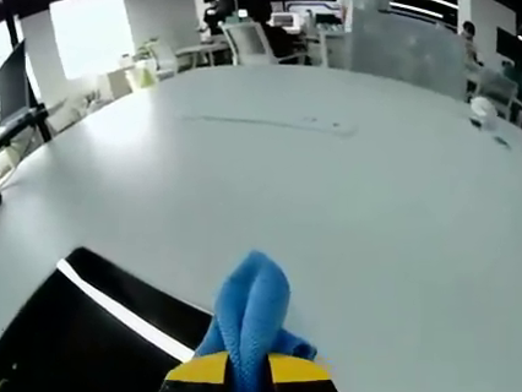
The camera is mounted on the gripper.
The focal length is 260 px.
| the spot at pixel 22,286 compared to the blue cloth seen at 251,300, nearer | the blue cloth seen at 251,300 |
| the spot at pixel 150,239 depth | 7.9 inches |
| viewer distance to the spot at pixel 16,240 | 8.4 inches |
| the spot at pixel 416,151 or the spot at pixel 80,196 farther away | the spot at pixel 416,151 |
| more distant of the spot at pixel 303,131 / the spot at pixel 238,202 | the spot at pixel 303,131 |
